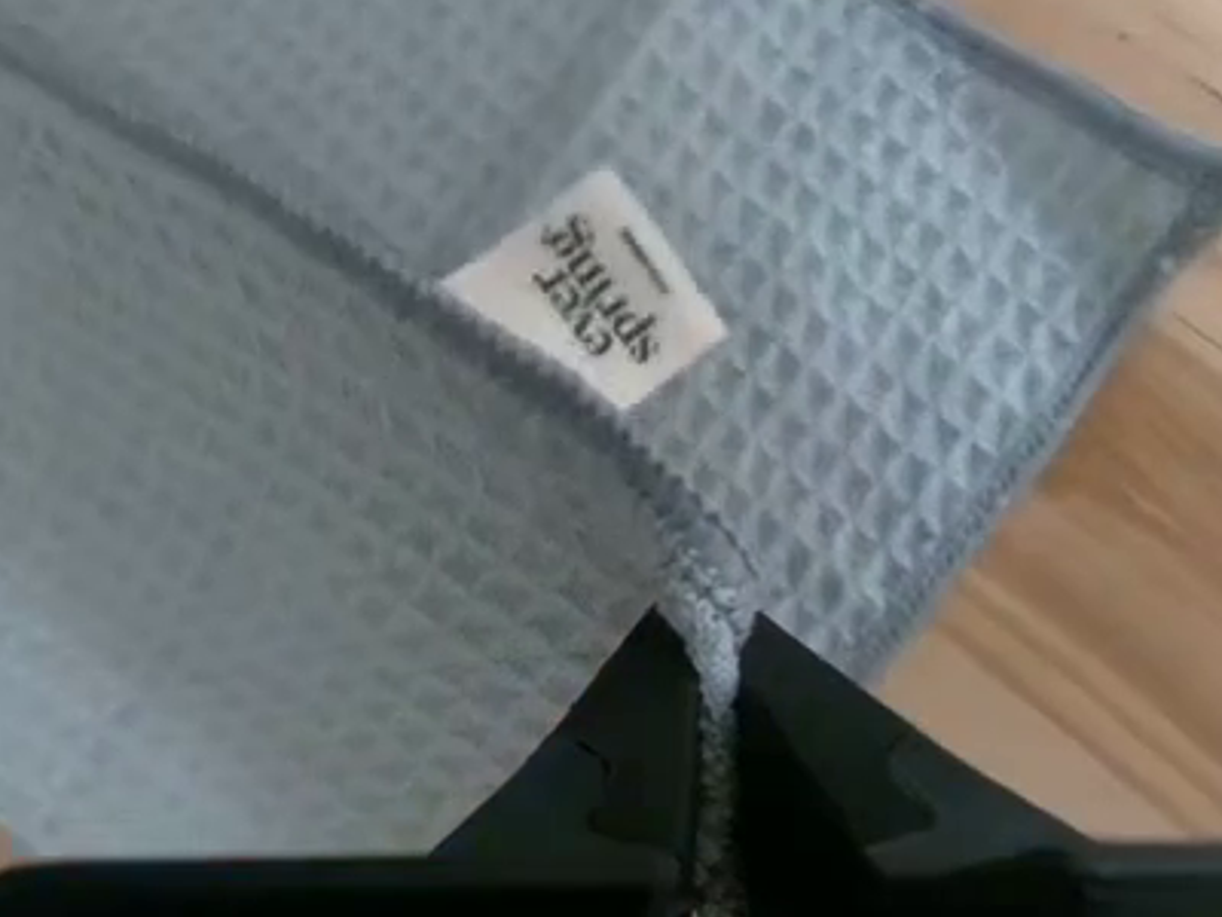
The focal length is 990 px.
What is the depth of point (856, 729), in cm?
7.4
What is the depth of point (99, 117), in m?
0.179
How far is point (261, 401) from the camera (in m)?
0.172
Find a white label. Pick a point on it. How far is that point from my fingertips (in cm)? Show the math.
Where the fingertips would meet: at (707, 649), depth ≈ 10.9 cm
White label: at (600, 294), depth ≈ 16.6 cm
Forward = object depth - fingertip depth = 16.6 - 10.9 = 5.7 cm
Right of the fingertips ≈ -1.2 cm
Down from the fingertips ≈ -5.0 cm
Distance = √(forward² + right² + down²) = √(5.7² + (-1.2)² + (-5.0)²) = 7.7 cm
